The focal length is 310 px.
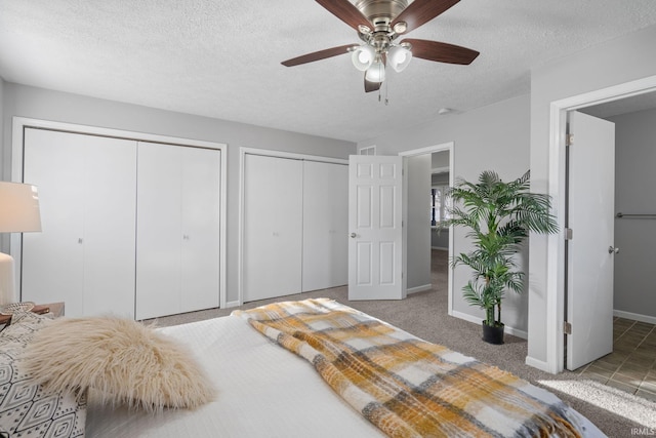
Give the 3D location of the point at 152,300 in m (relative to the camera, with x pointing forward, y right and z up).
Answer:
(3.49, -1.99, -0.92)

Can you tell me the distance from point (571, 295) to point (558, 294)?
145 mm

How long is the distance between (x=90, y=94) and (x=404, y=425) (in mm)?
3893

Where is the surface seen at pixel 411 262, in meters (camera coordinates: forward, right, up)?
(4.84, 1.31, -0.68)

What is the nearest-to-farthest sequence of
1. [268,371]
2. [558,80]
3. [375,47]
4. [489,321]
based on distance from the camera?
[268,371], [375,47], [558,80], [489,321]

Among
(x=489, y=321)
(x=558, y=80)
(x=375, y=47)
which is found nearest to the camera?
(x=375, y=47)

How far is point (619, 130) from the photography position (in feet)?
12.3

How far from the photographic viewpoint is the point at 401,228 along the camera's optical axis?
14.4 feet

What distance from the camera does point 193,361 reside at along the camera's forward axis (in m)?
1.10

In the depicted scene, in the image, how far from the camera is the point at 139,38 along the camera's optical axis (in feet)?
6.87

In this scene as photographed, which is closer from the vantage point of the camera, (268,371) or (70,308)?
(268,371)

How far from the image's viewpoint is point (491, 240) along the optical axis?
9.00 ft

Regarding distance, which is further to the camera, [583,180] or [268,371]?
[583,180]

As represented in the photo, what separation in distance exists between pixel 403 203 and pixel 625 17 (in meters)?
2.88

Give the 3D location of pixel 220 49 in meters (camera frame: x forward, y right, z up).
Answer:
(2.23, -0.77, 1.22)

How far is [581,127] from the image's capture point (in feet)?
7.93

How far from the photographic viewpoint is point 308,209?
4.66 metres

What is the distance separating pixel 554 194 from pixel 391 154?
2.46 meters

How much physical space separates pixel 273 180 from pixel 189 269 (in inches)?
62.5

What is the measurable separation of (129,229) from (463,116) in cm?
396

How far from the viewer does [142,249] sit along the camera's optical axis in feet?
11.3

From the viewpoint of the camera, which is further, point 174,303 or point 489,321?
point 174,303

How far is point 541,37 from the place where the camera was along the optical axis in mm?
2061
